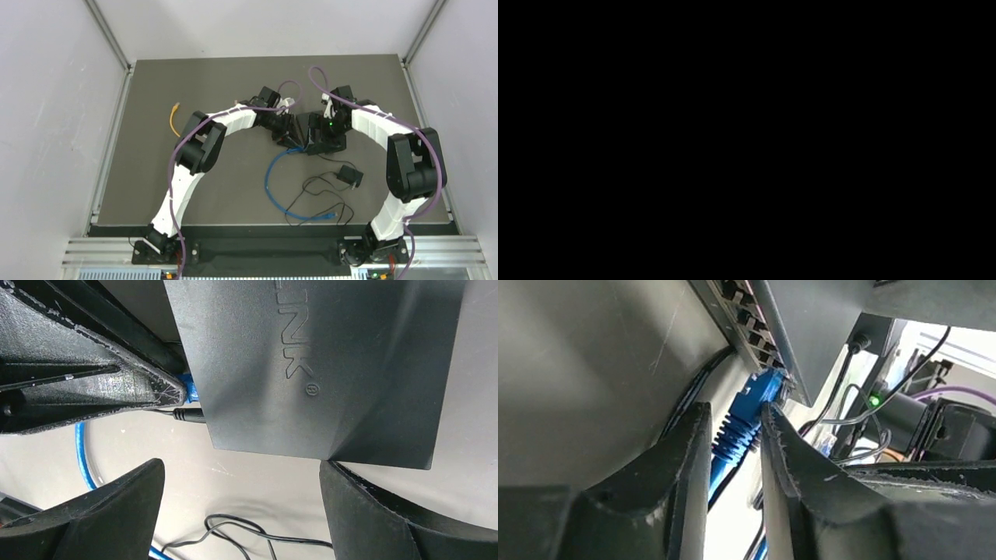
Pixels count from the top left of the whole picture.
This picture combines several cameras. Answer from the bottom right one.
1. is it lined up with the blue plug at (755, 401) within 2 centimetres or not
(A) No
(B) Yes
B
